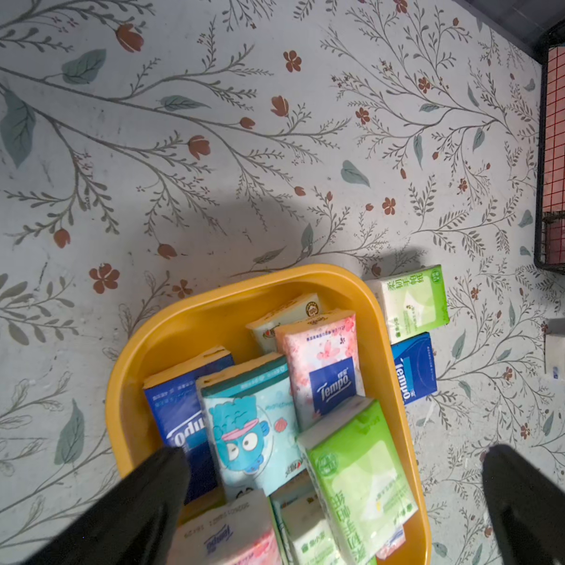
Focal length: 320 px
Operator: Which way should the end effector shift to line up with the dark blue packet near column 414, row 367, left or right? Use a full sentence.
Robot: The dark blue packet near column 414, row 367 lies to the gripper's right.
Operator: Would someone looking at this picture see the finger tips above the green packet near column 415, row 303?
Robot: No.
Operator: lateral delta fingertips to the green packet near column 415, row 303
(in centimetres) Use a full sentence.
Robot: Lining my fingers up with the green packet near column 415, row 303 takes a sideways move of 7.5 centimetres to the right.
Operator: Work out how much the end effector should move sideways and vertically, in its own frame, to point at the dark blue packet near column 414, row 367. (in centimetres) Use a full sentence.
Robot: In the gripper frame, pointing the fingers straight at the dark blue packet near column 414, row 367 calls for a shift of 7.4 centimetres to the right and 9.7 centimetres down.
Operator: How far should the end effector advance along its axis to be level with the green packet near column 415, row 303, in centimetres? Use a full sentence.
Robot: Measured along the approach axis, the fingertips are short of the green packet near column 415, row 303 by 17.5 centimetres.
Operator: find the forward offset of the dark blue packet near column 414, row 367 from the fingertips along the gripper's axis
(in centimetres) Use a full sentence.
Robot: The dark blue packet near column 414, row 367 lies ahead of the gripper tips, along the gripper axis, by 15.1 centimetres.
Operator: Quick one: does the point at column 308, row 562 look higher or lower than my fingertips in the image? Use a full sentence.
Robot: The point at column 308, row 562 is lower in the image.
